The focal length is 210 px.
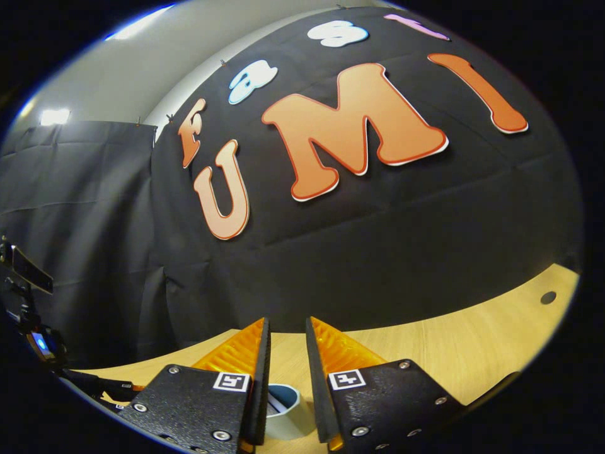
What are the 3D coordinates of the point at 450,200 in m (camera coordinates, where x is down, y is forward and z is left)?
(-0.056, 0.288, -0.267)

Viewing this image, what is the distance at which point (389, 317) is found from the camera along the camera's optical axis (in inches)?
14.32

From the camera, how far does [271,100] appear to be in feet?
1.49

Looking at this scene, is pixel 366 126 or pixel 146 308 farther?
pixel 146 308

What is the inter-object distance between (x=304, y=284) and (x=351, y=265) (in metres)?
0.13

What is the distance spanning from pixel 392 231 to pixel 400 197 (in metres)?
0.07

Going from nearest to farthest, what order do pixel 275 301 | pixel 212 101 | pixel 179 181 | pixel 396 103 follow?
1. pixel 396 103
2. pixel 275 301
3. pixel 212 101
4. pixel 179 181

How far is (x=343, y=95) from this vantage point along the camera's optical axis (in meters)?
0.35

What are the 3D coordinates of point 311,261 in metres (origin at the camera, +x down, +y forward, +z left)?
(0.089, 0.448, -0.020)

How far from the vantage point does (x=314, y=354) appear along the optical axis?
0.09 m

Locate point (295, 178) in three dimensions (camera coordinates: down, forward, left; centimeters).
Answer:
(-12.4, 44.4, 1.3)

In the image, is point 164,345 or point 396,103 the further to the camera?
point 164,345

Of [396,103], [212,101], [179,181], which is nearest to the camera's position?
[396,103]

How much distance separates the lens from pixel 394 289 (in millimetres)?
356

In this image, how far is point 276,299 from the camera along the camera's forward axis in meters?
0.51

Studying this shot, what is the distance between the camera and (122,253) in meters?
0.63

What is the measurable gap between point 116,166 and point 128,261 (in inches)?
21.67

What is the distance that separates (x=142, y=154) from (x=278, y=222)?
97.2 cm

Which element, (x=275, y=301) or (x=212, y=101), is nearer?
(x=275, y=301)

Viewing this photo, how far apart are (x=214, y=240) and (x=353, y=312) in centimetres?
50.5

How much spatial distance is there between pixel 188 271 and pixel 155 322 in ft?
1.18

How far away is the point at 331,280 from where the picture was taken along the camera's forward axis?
1.392 feet

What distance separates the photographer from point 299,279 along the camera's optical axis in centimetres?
46.5
